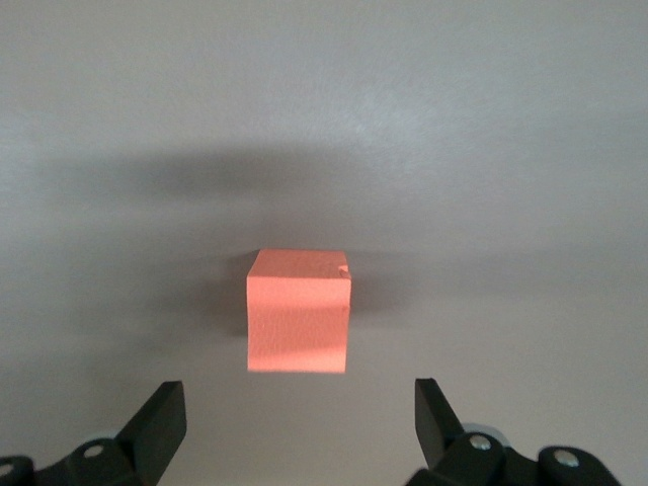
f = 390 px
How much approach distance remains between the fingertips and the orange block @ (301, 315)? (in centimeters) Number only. 6.6
